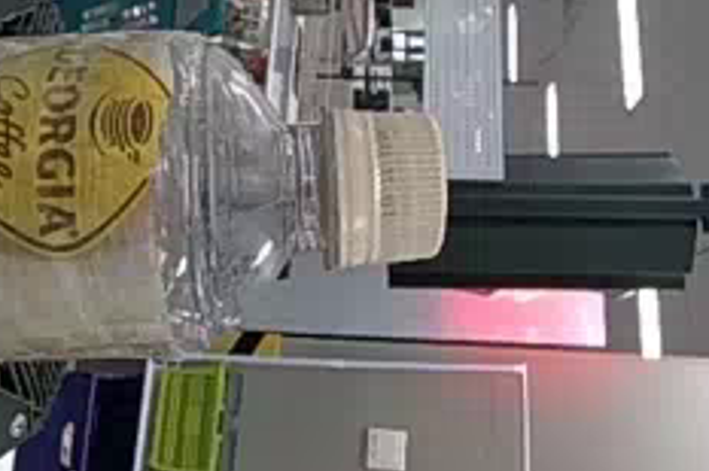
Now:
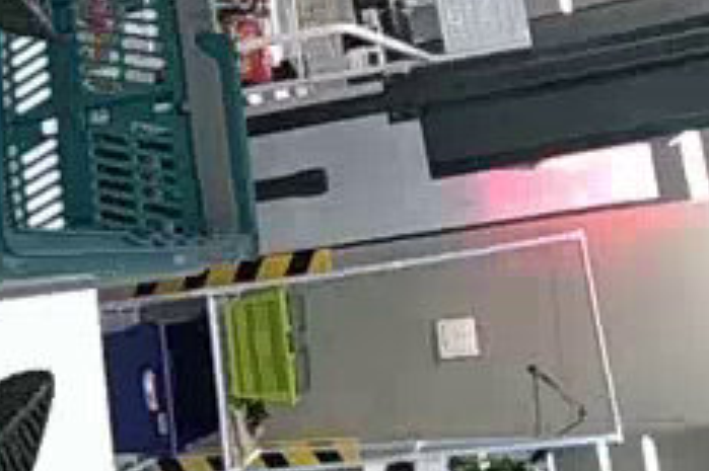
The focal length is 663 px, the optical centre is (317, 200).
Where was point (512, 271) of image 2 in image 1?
[453, 393]
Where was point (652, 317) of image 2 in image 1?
[581, 466]
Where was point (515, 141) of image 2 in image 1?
[474, 266]
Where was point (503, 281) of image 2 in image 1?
[442, 401]
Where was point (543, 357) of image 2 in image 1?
out of view
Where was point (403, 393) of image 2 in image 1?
out of view
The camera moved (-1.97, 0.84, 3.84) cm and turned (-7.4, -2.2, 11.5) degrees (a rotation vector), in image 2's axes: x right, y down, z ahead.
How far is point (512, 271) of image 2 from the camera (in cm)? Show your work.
In image 1: (453, 393)
Lens distortion: small
Without the rotation = (453, 393) rotated by (7.4, 2.2, -11.5) degrees = (503, 272)
Parallax in x = 503 - 512 = -9 px, too small to triangulate
Depth by eye ≈ 214.5 cm
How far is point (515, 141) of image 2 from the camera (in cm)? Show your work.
In image 1: (474, 266)
Lens distortion: small
Without the rotation = (474, 266) rotated by (7.4, 2.2, -11.5) degrees = (502, 145)
Parallax in x = 502 - 515 = -13 px
Pixels from centre = 502 - 317 = 185 px
Depth = (focal length × move right - pixels from centre × move ahead) / parallax = (663 × (-1.97) - 185 × 3.84) / (-13) = (-1306.11 - 710.4) / (-13) = -2016.51 / (-13) = 155.1 cm
